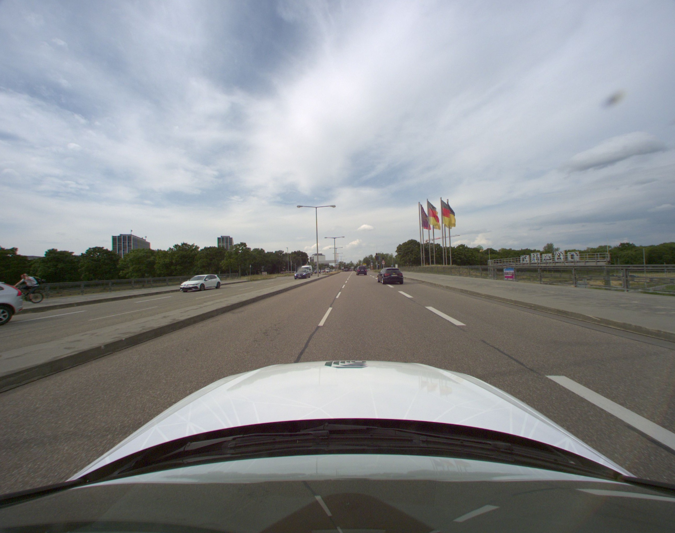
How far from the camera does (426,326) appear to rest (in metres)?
6.14

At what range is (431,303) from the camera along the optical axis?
9.96m

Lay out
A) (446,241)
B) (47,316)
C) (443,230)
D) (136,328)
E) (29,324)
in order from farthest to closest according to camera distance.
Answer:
1. (446,241)
2. (443,230)
3. (47,316)
4. (29,324)
5. (136,328)

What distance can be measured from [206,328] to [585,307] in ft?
34.1

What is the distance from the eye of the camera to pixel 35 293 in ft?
33.8

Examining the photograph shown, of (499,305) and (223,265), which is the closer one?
(499,305)

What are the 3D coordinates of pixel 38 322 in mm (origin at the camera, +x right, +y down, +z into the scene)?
(-11053, 2076, 9203)

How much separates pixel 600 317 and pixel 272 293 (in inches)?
495

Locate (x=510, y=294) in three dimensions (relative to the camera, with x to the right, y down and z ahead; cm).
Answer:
(717, 125, 1077)

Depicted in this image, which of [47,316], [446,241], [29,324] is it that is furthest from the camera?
[446,241]

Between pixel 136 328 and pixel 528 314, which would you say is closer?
pixel 136 328

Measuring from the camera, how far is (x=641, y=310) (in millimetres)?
6577

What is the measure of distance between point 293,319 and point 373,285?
539 inches

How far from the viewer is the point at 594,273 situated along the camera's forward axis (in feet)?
36.6

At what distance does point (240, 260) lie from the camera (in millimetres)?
70480

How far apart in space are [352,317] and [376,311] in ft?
4.21

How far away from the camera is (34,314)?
404 inches

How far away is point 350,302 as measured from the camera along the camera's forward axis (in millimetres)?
10839

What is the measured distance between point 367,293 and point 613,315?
9.58 m

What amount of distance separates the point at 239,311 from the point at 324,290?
796cm

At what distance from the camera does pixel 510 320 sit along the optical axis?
6.64 meters

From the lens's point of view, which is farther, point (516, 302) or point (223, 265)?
point (223, 265)

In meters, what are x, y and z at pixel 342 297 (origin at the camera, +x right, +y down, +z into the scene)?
(0.03, 1.58, 12.35)
